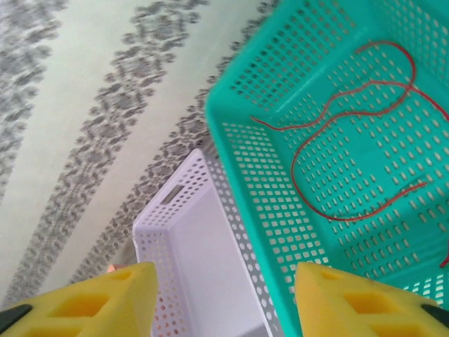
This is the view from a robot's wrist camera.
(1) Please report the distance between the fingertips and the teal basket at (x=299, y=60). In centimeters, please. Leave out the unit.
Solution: 35.5
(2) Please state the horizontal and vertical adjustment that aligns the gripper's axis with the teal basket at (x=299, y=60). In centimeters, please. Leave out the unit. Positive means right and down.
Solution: [10.4, -4.6]
